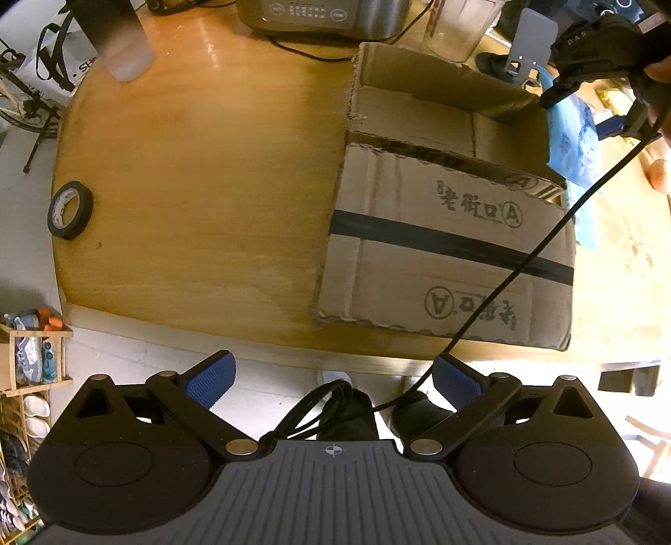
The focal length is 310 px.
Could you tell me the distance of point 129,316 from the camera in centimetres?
27.1

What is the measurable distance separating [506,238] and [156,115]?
402 mm

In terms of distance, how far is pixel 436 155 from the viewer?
0.238m

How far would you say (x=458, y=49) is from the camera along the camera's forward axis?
11.58 inches

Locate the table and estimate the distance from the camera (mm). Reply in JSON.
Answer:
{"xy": [188, 175], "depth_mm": 292}

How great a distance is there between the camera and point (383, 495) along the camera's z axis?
0.153 ft

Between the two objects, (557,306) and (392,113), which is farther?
(392,113)

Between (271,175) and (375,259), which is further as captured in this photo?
(271,175)

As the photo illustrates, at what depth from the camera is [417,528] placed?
38mm

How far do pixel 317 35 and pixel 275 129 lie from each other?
0.155 metres

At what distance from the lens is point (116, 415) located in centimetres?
6.1

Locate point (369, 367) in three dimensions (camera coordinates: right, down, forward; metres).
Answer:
(0.034, 0.079, 0.283)

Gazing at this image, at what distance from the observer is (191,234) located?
11.21 inches

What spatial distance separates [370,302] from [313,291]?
0.315 feet

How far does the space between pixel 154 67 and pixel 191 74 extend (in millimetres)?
76

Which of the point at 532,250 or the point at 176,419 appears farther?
the point at 532,250

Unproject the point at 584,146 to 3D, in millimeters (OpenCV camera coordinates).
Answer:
(226, -123, 190)

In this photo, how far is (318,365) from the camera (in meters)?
0.280
